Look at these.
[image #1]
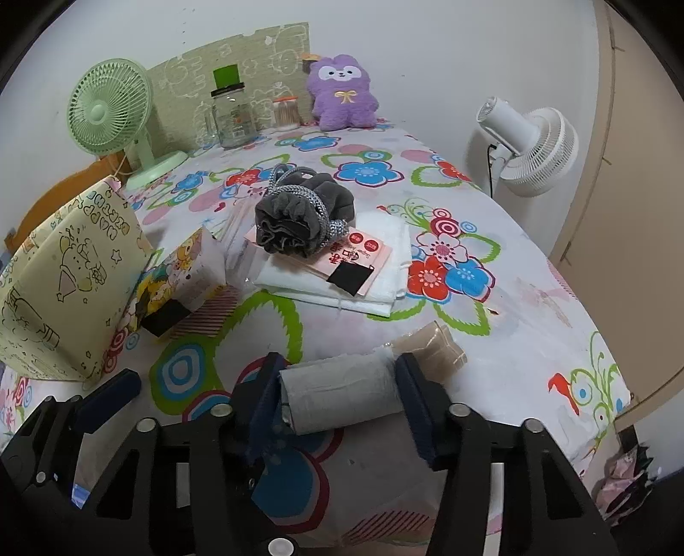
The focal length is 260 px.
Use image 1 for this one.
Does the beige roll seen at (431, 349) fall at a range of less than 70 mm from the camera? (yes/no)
No.
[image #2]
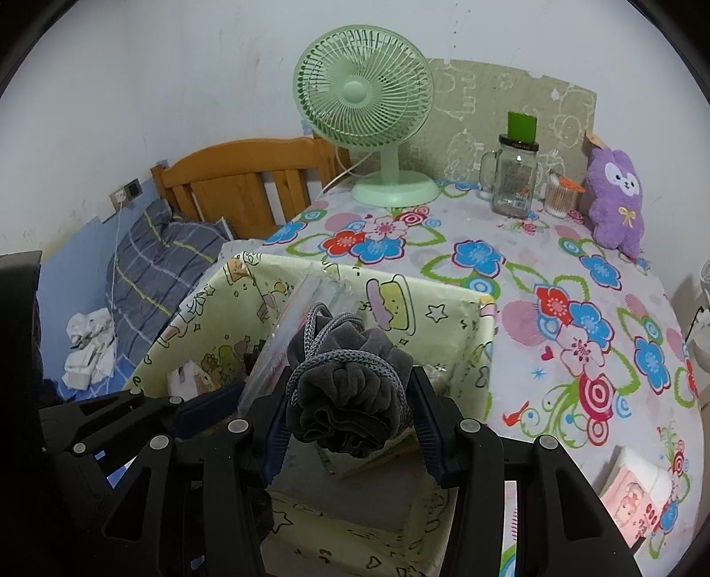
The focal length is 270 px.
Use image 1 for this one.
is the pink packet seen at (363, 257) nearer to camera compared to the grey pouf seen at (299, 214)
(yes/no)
No.
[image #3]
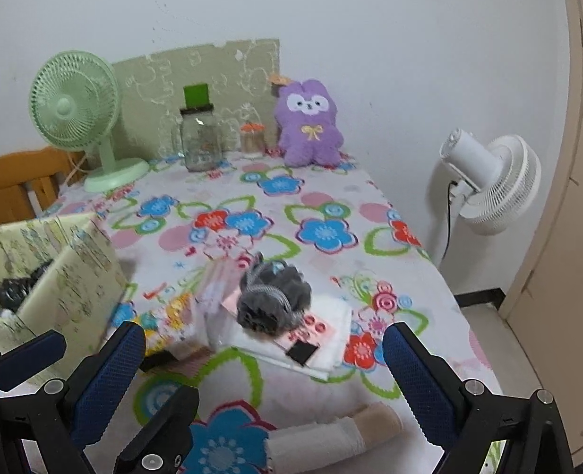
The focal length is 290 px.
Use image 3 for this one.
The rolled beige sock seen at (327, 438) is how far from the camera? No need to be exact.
156 mm.
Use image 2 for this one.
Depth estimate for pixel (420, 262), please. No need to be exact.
339 mm.
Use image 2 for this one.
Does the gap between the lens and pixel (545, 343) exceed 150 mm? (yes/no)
Yes.
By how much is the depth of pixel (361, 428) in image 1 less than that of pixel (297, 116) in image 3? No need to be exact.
470 mm.
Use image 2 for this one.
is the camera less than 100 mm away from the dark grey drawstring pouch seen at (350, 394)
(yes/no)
Yes.
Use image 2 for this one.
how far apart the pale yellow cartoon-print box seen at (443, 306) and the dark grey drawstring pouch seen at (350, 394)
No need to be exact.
101 mm.
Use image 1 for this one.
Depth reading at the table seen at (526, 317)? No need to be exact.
139 mm.
